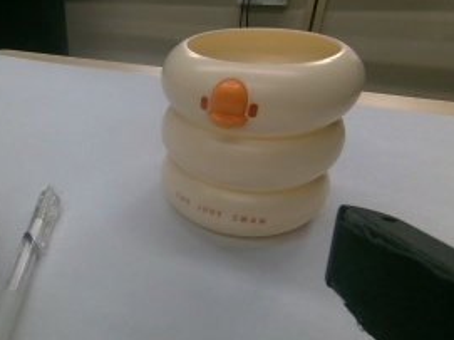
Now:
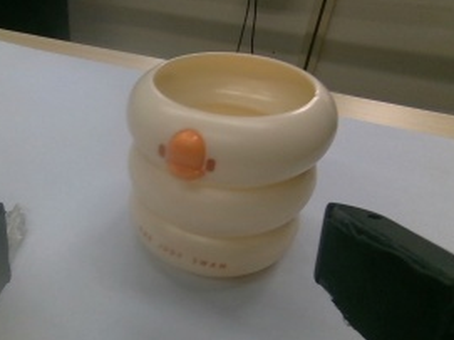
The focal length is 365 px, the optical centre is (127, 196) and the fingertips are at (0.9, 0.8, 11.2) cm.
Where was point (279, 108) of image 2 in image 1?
[309, 59]
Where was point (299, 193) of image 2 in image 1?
[330, 147]
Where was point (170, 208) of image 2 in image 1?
[209, 165]
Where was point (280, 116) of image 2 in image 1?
[312, 64]
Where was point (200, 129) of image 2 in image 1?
[241, 78]
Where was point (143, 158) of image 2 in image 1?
[179, 119]
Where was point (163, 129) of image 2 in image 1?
[204, 83]
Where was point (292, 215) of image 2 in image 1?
[324, 170]
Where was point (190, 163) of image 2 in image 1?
[233, 110]
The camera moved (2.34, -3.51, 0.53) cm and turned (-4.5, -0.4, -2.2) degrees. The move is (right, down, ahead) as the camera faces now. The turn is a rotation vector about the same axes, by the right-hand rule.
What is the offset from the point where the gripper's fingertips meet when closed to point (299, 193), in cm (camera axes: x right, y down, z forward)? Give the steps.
Same point in image 1: (330, 147)
Lens distortion: small
Corrected for the turn = (330, 147) rotated by (4.5, 0.4, 2.2) degrees = (338, 125)
Parallax in y = 125 - 193 = -68 px
Pixels from centre = 125 - 196 = -71 px
Depth = (focal length * move down - pixels from centre * move ahead) / parallax = (365 * (-3.51) - (-71) * 0.53) / (-68) = (-1281.15 - (-37.63)) / (-68) = -1243.52 / (-68) = 18.3 cm
Right of the camera = (x - centre x) * depth / focal length = (299 - 127) * 18.3 / 365 = 8.6 cm
Down from the camera = (y - centre y) * depth / focal length = (193 - 196) * 18.3 / 365 = -0.2 cm
From the fingertips = (right, down, depth) - fingertips = (8.6, -0.2, 18.3) - (0.9, 0.8, 11.2) = (7.7, -1.0, 7.1) cm
Would closing now pinch that exact spot? no
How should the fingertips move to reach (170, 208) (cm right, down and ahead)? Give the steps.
Same point in image 1: (209, 165)
Lens distortion: small
Corrected for the turn = (209, 165) rotated by (4.5, 0.4, 2.2) degrees = (214, 139)
Parallax in y = 139 - 208 = -69 px
Pixels from centre = 139 - 196 = -57 px
Depth = (focal length * move down - pixels from centre * move ahead) / parallax = (365 * (-3.51) - (-57) * 0.53) / (-69) = (-1281.15 - (-30.21)) / (-69) = -1250.94 / (-69) = 18.1 cm
Right of the camera = (x - centre x) * depth / focal length = (170 - 127) * 18.1 / 365 = 2.1 cm
Down from the camera = (y - centre y) * depth / focal length = (208 - 196) * 18.1 / 365 = 0.6 cm
From the fingertips = (right, down, depth) - fingertips = (2.1, 0.6, 18.1) - (0.9, 0.8, 11.2) = (1.2, -0.2, 6.9) cm
Would closing now pinch that exact spot? no
